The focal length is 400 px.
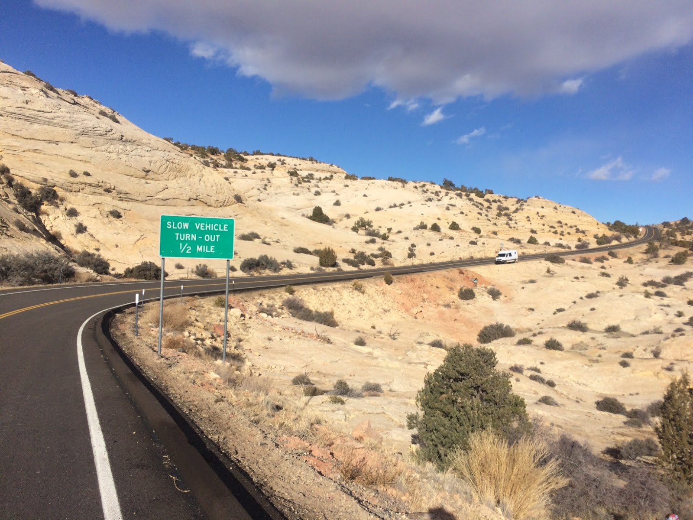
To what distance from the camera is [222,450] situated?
5312 millimetres

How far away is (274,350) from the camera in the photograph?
702 inches

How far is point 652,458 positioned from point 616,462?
1.02 m

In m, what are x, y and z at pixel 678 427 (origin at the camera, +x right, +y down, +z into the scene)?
(7.06, 3.57, 8.55)

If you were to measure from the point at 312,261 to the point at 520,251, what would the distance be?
34.2 meters

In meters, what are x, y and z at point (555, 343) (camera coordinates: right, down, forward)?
(12.47, 4.99, 23.91)

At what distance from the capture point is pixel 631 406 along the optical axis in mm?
16625

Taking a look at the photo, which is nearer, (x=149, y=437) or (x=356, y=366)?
(x=149, y=437)

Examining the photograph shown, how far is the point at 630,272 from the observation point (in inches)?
1869

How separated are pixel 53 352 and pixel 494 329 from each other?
2552 centimetres

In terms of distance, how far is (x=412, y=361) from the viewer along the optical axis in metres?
19.4

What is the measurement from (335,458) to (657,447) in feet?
34.9

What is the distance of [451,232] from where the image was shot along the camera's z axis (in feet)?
218

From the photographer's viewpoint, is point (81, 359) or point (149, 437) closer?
point (149, 437)

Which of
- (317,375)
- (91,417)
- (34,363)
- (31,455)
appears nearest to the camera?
(31,455)

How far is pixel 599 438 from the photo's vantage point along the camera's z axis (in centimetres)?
1278

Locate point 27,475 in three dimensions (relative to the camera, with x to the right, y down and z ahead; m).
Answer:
(-3.37, 2.27, 4.24)

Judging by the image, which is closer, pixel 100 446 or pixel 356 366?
pixel 100 446

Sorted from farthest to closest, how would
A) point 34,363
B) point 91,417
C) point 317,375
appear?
point 317,375, point 34,363, point 91,417

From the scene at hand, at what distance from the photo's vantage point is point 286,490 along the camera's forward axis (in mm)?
4613

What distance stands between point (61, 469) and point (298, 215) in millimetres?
57592

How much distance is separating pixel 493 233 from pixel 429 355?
54.6 m

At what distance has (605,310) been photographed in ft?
95.3
